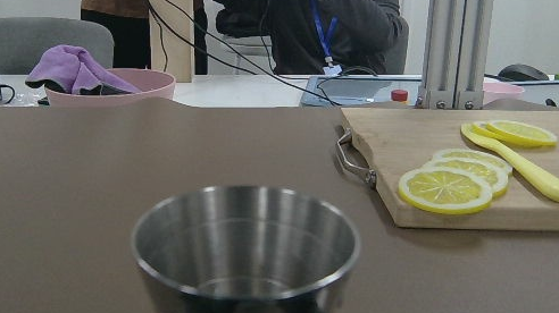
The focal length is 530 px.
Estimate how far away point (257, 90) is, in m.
1.173
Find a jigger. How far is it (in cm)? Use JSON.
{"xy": [244, 264], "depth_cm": 13.2}
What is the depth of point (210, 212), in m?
0.131
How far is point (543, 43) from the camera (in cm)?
250.8
